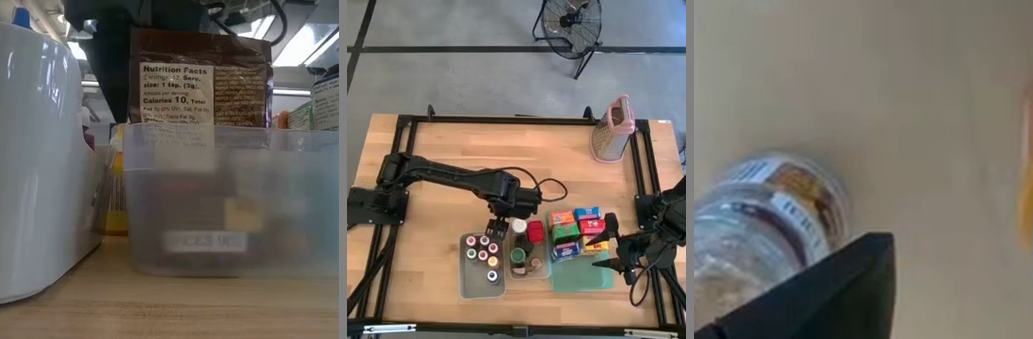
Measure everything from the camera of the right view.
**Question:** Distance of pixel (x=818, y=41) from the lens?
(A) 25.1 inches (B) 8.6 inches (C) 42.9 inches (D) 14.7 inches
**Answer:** B

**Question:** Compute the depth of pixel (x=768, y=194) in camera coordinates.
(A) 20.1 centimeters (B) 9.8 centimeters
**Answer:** A

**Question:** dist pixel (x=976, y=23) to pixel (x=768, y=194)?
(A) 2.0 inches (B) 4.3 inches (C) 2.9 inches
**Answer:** C

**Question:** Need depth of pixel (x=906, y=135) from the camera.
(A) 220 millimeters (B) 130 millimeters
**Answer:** A

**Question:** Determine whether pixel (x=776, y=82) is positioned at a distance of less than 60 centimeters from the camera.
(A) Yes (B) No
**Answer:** A

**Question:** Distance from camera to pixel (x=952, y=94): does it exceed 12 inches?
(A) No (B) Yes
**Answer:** A

